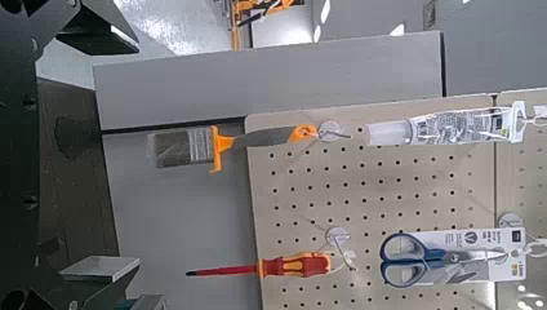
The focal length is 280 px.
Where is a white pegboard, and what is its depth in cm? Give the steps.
Position in the image: (377, 190)
Edge pixels: (253, 208), (493, 201)
Span in the image = √((493 - 253)² + (208 - 201)²) = 240 px
Physical span ≈ 39.4 cm
Distance from the camera = focal length × physical span / span in the image = 280 × 39.4 / 240 = 46.0 cm
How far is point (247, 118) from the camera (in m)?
0.451
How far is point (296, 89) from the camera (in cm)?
47.3
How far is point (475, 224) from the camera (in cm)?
45.9
